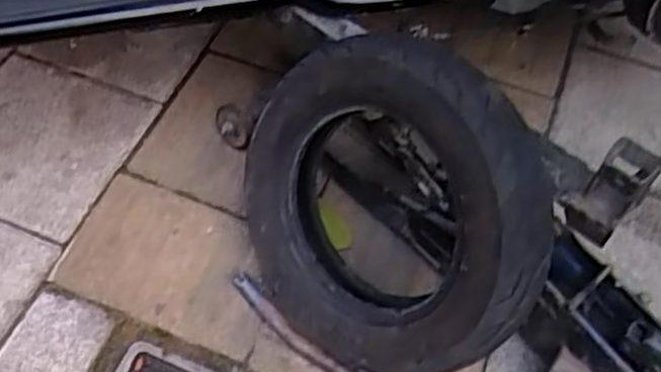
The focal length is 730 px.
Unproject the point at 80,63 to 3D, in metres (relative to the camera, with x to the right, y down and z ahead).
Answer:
(-0.355, -0.175, 1.014)

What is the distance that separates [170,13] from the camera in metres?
0.766

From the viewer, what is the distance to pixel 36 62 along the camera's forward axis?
100.2cm

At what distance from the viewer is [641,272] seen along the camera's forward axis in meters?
0.887

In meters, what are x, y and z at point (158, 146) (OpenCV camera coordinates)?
(-0.224, -0.052, 0.936)

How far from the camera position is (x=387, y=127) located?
31.10 inches

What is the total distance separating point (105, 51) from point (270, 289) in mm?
459

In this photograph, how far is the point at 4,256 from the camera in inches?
32.45

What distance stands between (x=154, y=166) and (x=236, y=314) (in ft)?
0.759

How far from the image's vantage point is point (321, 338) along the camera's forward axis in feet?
2.590

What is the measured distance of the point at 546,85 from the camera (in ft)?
3.500

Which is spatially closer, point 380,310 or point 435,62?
point 435,62

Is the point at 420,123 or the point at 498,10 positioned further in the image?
the point at 498,10

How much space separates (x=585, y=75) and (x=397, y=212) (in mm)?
417

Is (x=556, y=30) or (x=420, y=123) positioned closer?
(x=420, y=123)

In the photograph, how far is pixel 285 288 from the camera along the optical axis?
786 mm

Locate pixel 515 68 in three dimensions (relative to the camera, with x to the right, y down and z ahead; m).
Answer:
(0.267, -0.171, 1.072)

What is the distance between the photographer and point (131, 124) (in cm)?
96.4

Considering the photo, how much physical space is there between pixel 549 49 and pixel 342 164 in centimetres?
42.5

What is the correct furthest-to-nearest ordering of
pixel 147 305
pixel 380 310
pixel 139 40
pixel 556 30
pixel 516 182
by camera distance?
pixel 556 30 > pixel 139 40 > pixel 147 305 > pixel 380 310 > pixel 516 182

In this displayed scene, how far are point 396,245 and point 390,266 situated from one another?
0.090 feet

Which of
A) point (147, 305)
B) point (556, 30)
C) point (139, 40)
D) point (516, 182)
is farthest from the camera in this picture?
point (556, 30)

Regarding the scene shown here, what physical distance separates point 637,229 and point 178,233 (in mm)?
567
